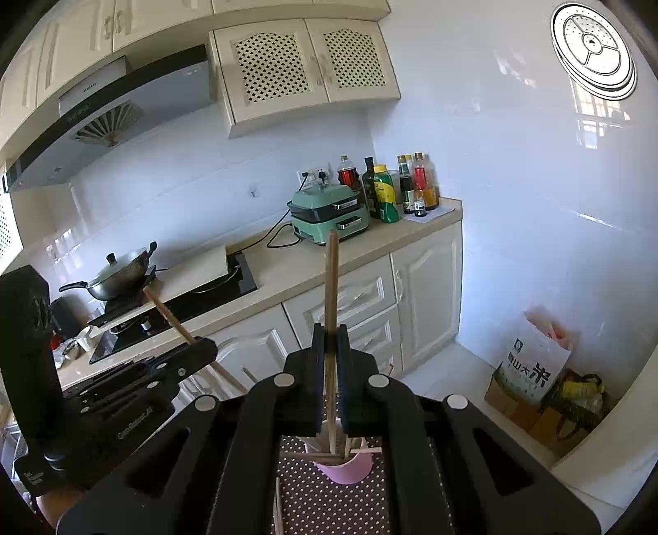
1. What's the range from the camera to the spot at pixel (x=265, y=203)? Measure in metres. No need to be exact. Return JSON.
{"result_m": 1.18}
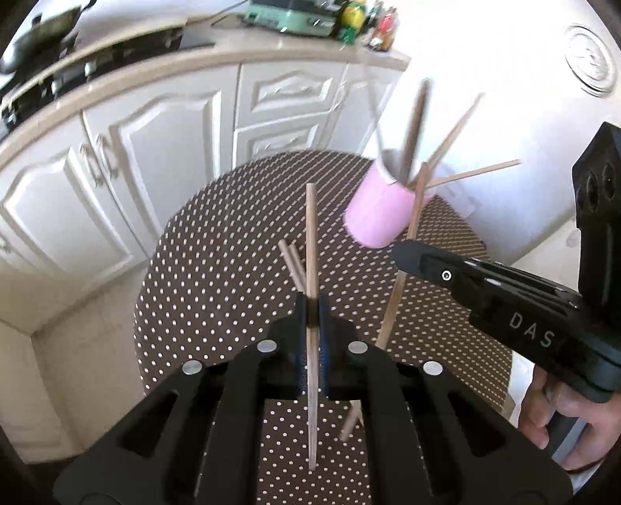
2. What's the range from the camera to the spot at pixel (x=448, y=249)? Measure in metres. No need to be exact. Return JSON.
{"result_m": 0.35}
